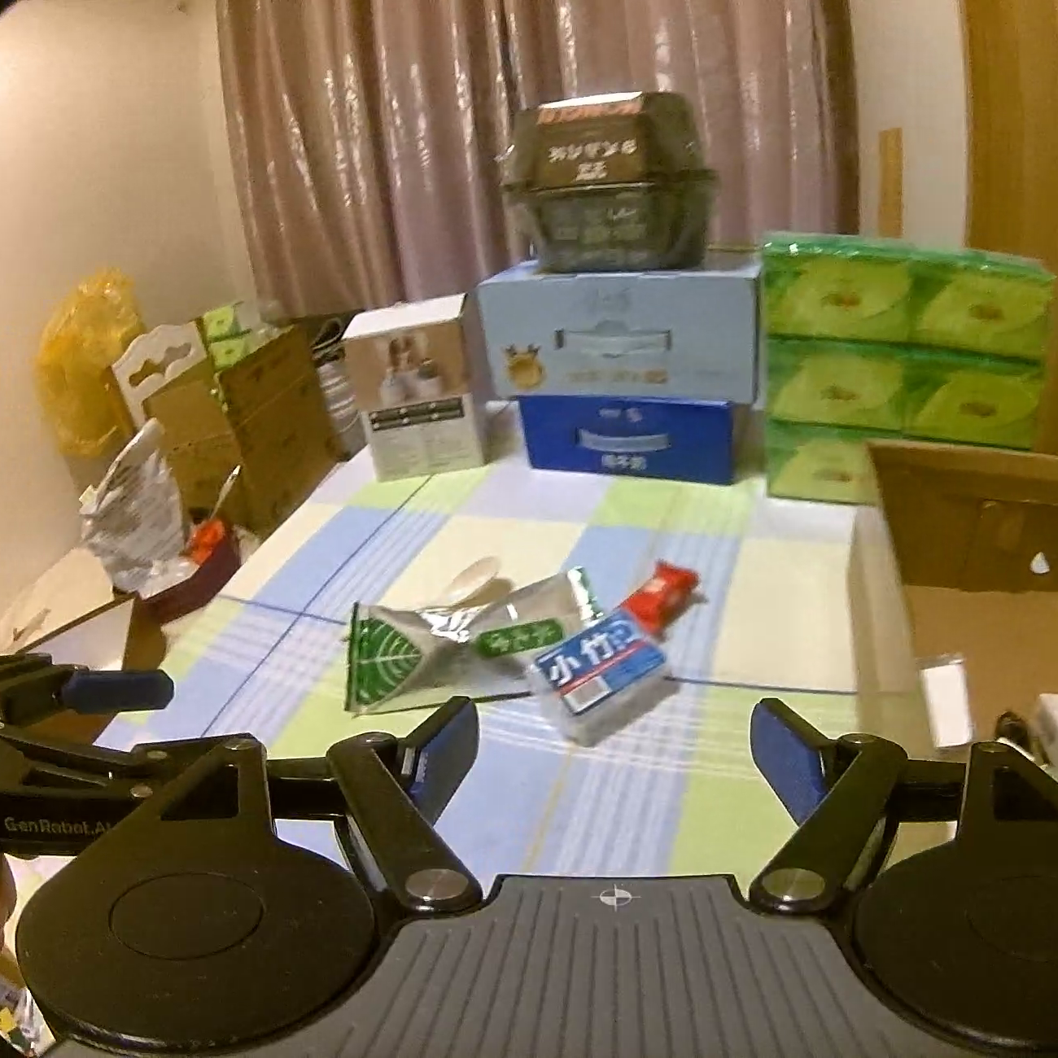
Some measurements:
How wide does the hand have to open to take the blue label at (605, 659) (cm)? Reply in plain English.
Edge to edge, the blue label at (605, 659) spans 5 cm.
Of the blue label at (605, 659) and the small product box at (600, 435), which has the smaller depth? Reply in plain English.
Comparing the blue label at (605, 659) with the small product box at (600, 435), the nearer to the camera is the blue label.
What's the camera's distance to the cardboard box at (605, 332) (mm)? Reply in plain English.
From the lens, the cardboard box at (605, 332) is about 550 mm away.
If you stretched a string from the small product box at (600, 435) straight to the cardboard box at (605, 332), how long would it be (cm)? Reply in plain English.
As the crow flies, the small product box at (600, 435) to the cardboard box at (605, 332) is 11 cm.
